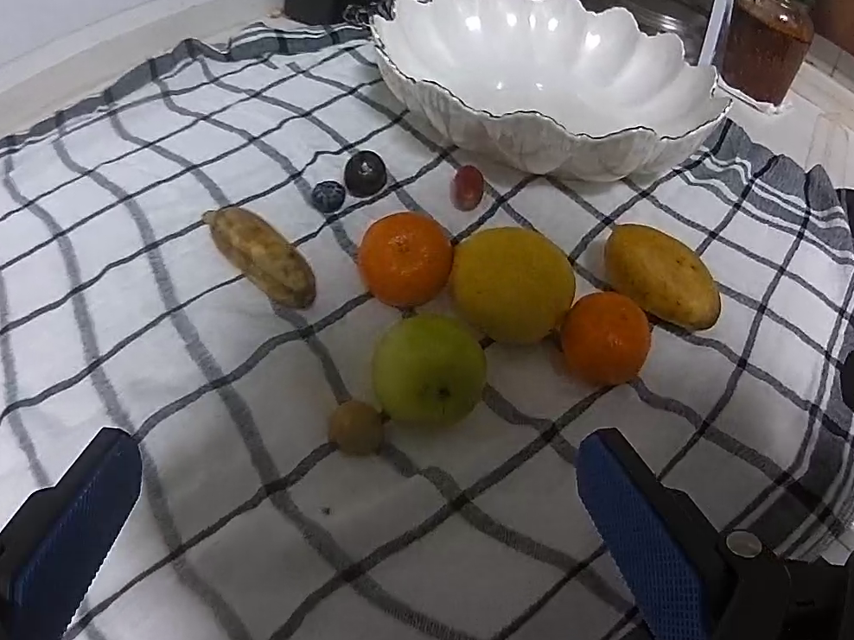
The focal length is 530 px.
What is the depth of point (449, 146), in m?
0.380
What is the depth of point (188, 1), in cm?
51.2
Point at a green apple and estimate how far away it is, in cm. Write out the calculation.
Pixel: (429, 370)
Opposite edges: (371, 370), (486, 370)
Size in the image = 486 − 371 = 115 px
Physical size ≈ 4.8 cm
Depth = focal length × physical size ÷ size in the image = 530 × 4.8 ÷ 115 = 22.1 cm
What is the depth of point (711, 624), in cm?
5.0
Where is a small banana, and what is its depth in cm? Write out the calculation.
Pixel: (263, 256)
Opposite edges: (243, 275), (281, 233)
Size in the image = √((281 − 243)² + (275 − 233)²) = 57 px
Physical size ≈ 3.0 cm
Depth = focal length × physical size ÷ size in the image = 530 × 3.0 ÷ 57 = 27.9 cm
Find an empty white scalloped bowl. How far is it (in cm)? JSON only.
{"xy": [548, 84], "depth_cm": 44.8}
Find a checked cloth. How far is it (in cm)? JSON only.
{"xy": [194, 472], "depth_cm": 21.9}
